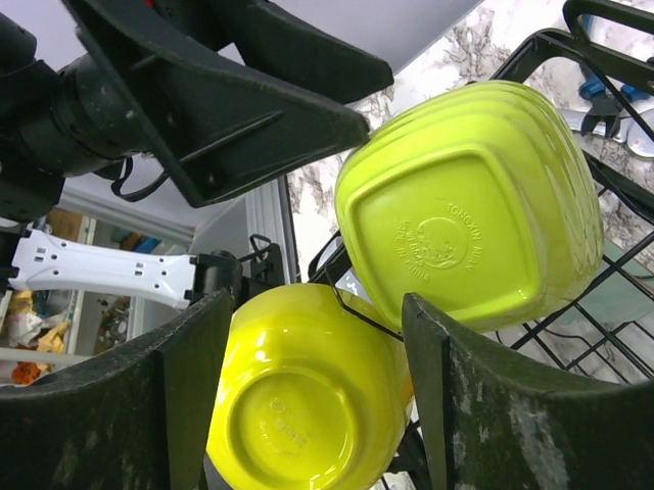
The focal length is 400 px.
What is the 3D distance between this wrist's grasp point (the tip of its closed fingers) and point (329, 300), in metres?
0.049

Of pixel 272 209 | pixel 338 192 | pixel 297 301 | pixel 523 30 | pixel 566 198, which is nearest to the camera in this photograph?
pixel 566 198

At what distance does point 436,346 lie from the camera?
0.102 metres

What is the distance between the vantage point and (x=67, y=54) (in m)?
0.527

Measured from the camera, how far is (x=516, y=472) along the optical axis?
0.212ft

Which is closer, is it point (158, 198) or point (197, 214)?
point (158, 198)

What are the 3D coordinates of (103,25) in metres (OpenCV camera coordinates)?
(-0.082, -0.081, 0.144)

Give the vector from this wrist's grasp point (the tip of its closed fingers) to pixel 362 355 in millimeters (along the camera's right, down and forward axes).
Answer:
(20, 28, 26)

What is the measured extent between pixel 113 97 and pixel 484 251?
0.577 ft

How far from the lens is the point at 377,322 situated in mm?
191

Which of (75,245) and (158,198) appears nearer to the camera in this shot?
(75,245)

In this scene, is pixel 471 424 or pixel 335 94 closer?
pixel 471 424

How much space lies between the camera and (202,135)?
17.3 centimetres

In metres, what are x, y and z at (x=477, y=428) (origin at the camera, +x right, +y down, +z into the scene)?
(0.028, 0.034, 0.075)

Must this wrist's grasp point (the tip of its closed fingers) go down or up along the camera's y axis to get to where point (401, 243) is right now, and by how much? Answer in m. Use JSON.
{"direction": "up", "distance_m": 0.021}

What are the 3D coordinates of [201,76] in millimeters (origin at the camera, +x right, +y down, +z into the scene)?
(-50, -68, 156)

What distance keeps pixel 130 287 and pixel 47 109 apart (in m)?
0.327

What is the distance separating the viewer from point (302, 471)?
17.2 centimetres

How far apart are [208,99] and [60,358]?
2133 mm

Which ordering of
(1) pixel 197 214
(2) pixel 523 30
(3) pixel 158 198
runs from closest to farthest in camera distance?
(2) pixel 523 30
(3) pixel 158 198
(1) pixel 197 214

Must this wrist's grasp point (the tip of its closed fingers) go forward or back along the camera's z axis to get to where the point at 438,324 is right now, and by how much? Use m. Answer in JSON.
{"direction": "back", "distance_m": 0.043}

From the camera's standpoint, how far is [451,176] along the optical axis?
0.129 meters

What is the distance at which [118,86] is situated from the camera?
150mm

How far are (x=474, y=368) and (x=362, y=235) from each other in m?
0.082

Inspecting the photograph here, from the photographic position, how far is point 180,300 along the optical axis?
1.655ft

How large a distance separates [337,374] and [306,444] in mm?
35

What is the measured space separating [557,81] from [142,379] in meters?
0.483
